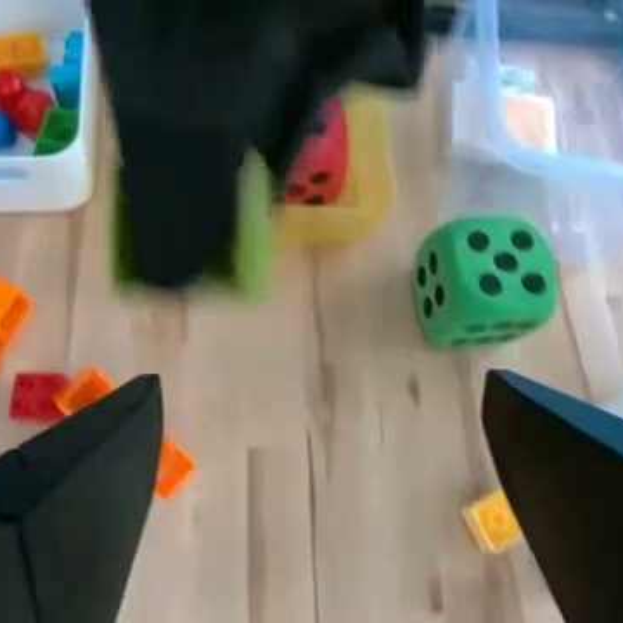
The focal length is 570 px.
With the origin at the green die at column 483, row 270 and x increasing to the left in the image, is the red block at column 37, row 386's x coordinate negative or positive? positive
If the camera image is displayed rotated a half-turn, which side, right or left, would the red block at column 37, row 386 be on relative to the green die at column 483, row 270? right
